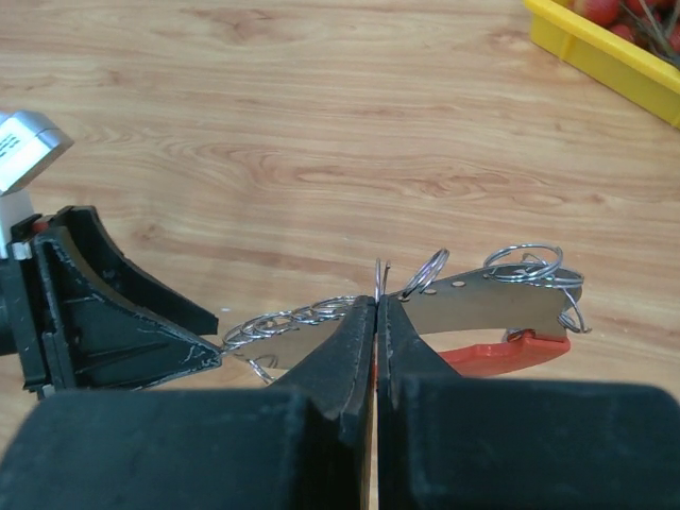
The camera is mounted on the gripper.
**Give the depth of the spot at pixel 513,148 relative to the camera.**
Somewhere near 427 mm.

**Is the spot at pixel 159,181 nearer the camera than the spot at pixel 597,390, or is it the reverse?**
That would be the spot at pixel 597,390.

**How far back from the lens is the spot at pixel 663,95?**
Roughly 378 mm.

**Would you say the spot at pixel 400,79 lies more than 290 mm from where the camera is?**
yes

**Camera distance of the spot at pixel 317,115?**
Estimated at 487 mm.

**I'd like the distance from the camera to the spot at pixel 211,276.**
The depth is 445 mm.

